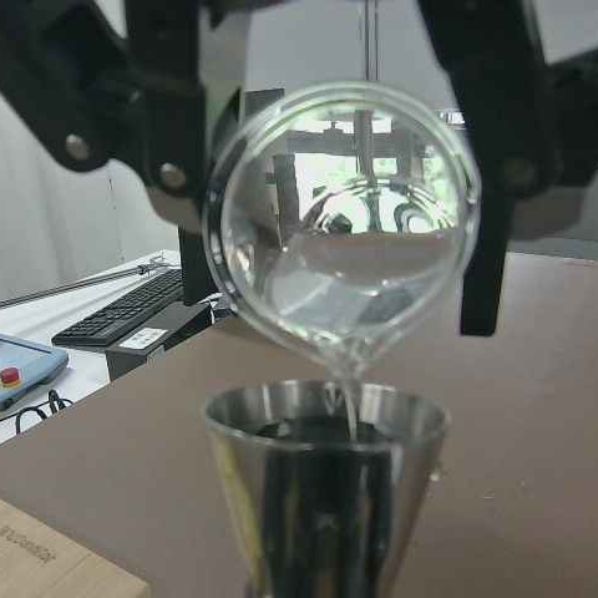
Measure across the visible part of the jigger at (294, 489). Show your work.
Real span ≈ 3.5 cm
Endpoints: (224, 489), (425, 489)
Span in pixels = 425 − 224 = 201 px
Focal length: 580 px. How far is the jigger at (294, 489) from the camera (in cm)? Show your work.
Depth = focal length × real span / span in pixels = 580 × 3.5 / 201 = 10.1 cm
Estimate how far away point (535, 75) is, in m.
0.091
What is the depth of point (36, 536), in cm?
48.4
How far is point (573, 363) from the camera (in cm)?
73.3
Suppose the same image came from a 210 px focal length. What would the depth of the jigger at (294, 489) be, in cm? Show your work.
Depth = focal length × real span / span in pixels = 210 × 3.5 / 201 = 3.7 cm
